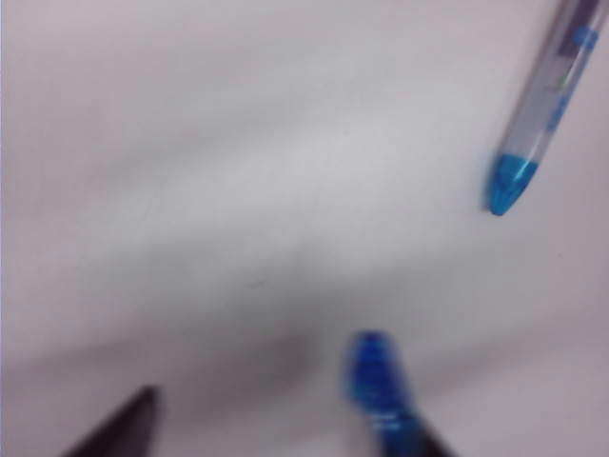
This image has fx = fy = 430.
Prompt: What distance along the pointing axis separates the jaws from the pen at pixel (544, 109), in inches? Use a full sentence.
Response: In the gripper's forward direction, the gap from the tips to the pen at pixel (544, 109) measures 2.3 in.

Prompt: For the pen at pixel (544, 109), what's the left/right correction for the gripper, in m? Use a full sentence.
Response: Seen from the wrist camera, the pen at pixel (544, 109) is offset from the fingertips by 0.074 m right.

